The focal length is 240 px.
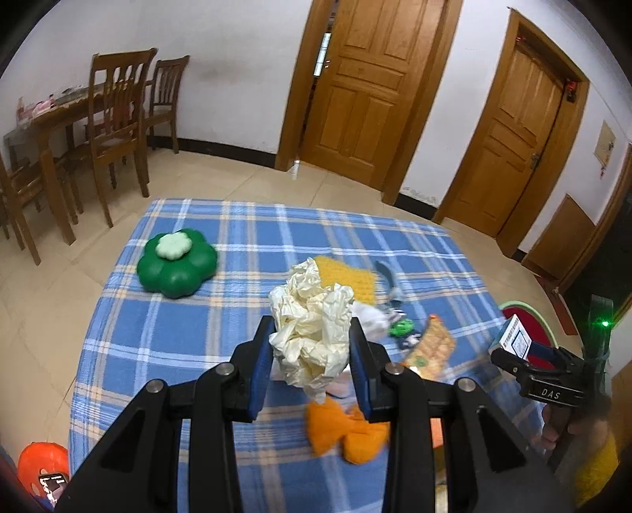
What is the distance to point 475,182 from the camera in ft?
5.61

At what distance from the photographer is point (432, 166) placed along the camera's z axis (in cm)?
154.1

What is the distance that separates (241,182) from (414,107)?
137.1 cm

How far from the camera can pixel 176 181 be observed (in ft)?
4.79

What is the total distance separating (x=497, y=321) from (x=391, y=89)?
183.6 cm

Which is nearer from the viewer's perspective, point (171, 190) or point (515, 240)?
point (171, 190)

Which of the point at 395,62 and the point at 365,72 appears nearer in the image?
the point at 395,62

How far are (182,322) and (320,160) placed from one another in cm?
204.8

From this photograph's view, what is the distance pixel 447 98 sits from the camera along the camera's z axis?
1.19m

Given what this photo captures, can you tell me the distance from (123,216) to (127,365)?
1.38 m

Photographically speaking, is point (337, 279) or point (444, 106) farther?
point (444, 106)

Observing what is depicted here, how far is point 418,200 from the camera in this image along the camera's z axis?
1.74 m

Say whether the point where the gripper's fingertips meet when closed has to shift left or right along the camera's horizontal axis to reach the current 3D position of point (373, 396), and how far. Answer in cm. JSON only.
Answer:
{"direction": "right", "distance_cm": 1.8}

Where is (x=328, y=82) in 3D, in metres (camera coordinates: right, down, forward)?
(0.122, -1.449, 1.580)

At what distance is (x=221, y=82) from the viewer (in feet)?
4.68

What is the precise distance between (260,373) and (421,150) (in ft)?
5.97

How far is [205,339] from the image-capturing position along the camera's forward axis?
7.88 inches

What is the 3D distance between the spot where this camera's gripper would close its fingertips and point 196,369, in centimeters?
12.5

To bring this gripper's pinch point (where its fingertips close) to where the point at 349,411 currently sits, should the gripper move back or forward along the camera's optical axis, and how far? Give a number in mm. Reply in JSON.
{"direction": "forward", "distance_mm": 47}

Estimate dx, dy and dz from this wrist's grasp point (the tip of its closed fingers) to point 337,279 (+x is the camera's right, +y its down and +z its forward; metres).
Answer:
(0.027, -0.014, 0.141)

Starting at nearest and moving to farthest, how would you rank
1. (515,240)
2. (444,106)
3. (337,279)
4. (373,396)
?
1. (373,396)
2. (337,279)
3. (444,106)
4. (515,240)

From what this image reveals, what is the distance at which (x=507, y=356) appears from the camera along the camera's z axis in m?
0.17

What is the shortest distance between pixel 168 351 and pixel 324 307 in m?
0.17

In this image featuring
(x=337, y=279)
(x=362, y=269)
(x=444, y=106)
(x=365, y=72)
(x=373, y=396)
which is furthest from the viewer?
(x=365, y=72)

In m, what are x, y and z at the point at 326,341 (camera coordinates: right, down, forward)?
(0.006, 0.035, 0.101)

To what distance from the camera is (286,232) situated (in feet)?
1.12

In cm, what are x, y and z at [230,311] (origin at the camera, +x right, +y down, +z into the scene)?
(-8.3, 5.0, 22.9)
